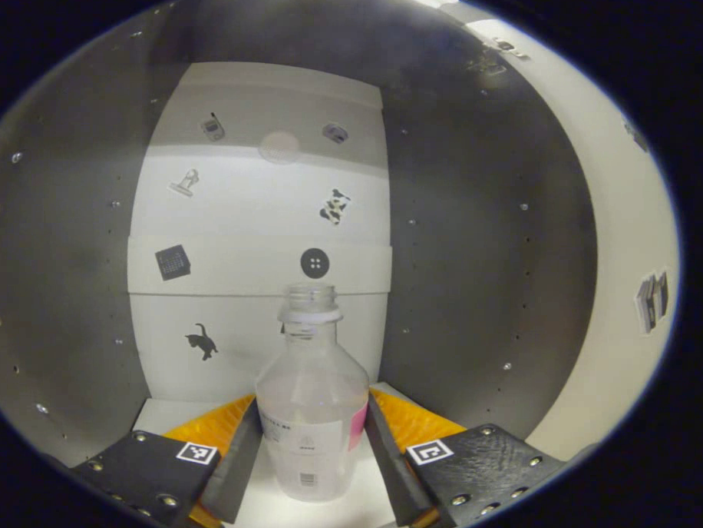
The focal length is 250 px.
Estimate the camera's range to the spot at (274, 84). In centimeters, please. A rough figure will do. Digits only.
29
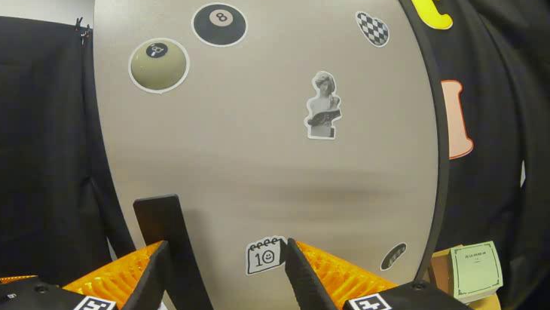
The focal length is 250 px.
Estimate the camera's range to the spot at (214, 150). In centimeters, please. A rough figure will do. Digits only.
17
